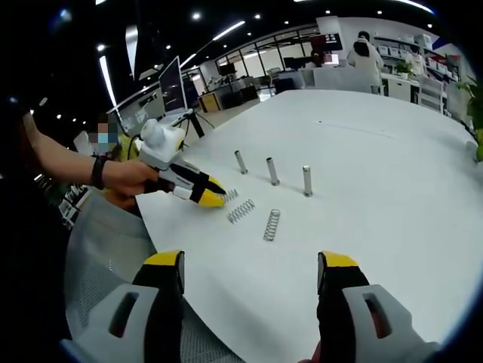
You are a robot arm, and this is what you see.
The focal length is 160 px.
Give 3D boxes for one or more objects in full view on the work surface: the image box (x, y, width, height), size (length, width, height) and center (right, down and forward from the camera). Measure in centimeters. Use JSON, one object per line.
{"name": "metal cylindrical pin", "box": [303, 166, 10, 31], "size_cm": [1.4, 0.6, 5.7], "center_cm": [10.9, 0.3, 24.8]}

